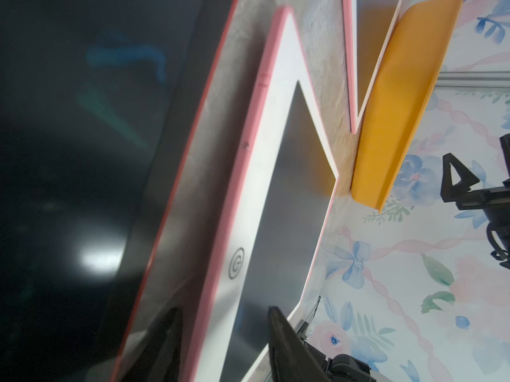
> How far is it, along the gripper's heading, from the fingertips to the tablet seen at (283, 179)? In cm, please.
Looks like 4.1 centimetres.
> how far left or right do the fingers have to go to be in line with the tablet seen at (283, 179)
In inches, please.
Best guess: 1.2 inches to the right.
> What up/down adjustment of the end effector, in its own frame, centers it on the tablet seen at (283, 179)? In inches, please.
It's 1.7 inches up in the gripper's frame.
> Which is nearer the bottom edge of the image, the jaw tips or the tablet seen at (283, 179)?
The jaw tips are nearer the bottom of the image than the tablet seen at (283, 179).
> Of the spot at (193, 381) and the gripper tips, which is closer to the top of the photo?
The gripper tips are nearer the top of the photo than the spot at (193, 381).
